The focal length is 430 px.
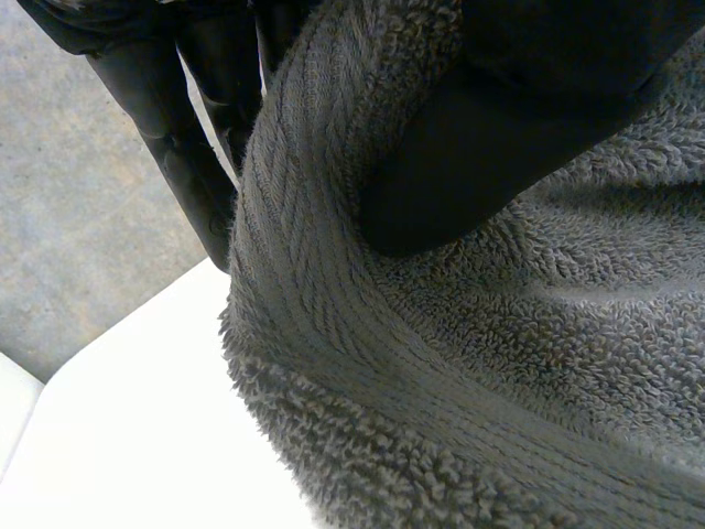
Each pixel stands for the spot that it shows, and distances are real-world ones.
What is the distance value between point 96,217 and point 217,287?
184 mm

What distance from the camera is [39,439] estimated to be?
44.1 centimetres

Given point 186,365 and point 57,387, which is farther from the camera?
point 57,387

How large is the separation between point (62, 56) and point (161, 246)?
0.242 metres

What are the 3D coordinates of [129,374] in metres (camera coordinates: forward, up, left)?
(0.461, -0.114, 0.241)

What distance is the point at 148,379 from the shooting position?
433 mm

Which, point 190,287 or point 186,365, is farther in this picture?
point 190,287

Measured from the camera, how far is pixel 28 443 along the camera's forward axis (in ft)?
1.456

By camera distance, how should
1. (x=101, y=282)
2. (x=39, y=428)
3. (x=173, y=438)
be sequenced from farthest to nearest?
(x=101, y=282)
(x=39, y=428)
(x=173, y=438)

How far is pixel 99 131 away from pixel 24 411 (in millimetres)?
338

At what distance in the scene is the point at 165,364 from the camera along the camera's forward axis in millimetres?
441

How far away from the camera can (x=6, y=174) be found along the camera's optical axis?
1.620 ft

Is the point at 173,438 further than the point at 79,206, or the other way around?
the point at 79,206

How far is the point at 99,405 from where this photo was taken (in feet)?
1.440

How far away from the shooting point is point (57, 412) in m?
0.467

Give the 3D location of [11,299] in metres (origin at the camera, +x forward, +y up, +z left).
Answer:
(0.531, -0.039, 0.424)

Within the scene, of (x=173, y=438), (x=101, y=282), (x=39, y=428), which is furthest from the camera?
(x=101, y=282)

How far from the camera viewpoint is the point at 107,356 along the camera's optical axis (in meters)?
0.521

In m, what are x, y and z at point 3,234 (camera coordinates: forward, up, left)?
(0.509, 0.040, 0.416)

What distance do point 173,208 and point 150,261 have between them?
7.9cm

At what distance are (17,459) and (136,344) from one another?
0.495 ft

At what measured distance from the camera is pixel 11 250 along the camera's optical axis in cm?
51.7

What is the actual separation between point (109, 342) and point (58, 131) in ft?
0.860
